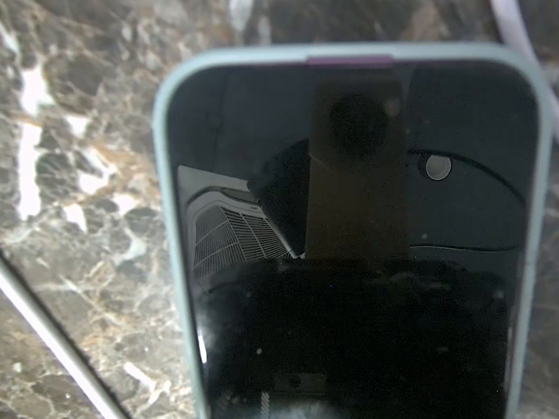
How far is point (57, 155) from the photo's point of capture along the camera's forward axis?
0.110m

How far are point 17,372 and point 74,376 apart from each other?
24 millimetres

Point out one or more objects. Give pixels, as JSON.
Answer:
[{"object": "pale-blue-cased phone", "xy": [352, 236]}]

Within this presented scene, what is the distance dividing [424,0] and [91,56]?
77 mm

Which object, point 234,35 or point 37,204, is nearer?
point 234,35

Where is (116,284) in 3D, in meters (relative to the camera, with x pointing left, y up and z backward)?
(0.047, -0.022, -0.118)

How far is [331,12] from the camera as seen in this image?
7.4cm

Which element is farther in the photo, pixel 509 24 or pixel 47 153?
pixel 47 153

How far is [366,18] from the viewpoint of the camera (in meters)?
0.072

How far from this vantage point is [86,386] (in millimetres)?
139

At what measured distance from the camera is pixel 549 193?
68mm

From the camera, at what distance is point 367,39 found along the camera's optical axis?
2.86 inches

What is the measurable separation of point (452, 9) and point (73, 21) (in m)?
0.085

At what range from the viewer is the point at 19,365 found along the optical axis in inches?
5.68

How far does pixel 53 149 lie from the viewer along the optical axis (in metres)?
0.109

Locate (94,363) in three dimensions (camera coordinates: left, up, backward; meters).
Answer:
(0.061, -0.049, -0.133)

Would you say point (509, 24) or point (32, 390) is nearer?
point (509, 24)

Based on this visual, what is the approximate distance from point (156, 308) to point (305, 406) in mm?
62
